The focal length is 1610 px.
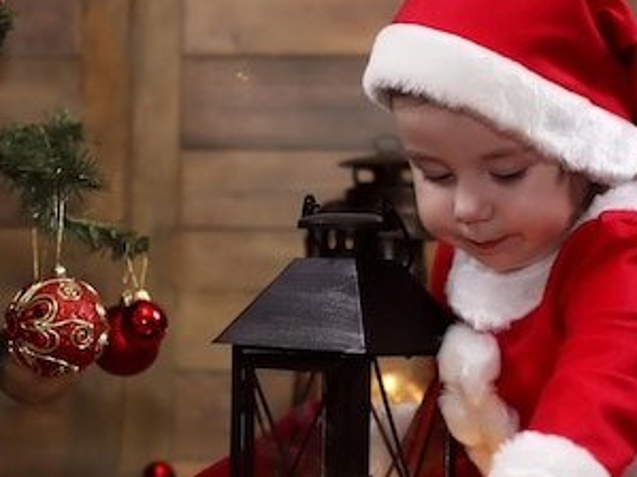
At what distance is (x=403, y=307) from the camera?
141cm

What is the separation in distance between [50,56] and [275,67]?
14.2 inches

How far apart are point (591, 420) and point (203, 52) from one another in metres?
1.46

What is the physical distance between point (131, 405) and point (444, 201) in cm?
129

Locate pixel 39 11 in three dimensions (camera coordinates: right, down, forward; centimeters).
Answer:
(-44, -36, 256)

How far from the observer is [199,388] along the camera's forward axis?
2.55 meters

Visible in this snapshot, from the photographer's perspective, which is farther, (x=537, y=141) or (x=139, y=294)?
(x=139, y=294)

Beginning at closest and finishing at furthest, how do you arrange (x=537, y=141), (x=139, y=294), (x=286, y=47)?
1. (x=537, y=141)
2. (x=139, y=294)
3. (x=286, y=47)

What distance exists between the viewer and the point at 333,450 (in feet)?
4.44

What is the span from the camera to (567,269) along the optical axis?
4.51 ft

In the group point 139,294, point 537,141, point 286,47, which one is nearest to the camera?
point 537,141

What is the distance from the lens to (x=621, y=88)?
1.40 metres

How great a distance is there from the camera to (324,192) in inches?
99.7

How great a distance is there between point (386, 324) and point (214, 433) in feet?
4.00

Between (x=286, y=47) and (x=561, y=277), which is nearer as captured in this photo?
(x=561, y=277)

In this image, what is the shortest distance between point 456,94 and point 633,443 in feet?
1.03

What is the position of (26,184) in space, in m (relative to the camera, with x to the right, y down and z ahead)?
(-0.33, -0.06, 1.84)

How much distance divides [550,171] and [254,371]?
1.01ft

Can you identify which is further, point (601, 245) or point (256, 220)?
point (256, 220)

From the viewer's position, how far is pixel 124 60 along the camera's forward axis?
255 centimetres

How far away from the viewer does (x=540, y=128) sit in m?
1.32

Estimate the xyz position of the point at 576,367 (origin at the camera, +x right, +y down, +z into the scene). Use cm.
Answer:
(20, 10, 125)

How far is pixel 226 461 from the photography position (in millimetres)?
1522
